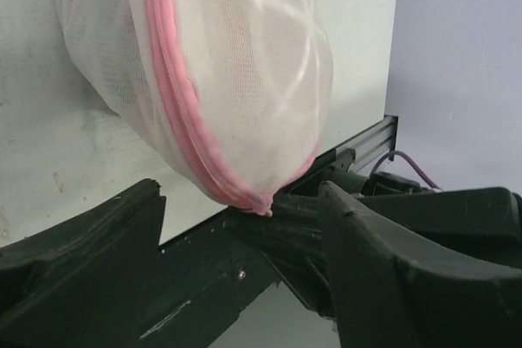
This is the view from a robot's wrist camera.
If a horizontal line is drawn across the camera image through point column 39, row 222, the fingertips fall above it.
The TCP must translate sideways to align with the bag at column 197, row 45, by 1.2 cm to the left.
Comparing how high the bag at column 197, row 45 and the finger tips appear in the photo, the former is higher.
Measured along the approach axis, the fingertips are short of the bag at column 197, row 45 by 1.6 cm.
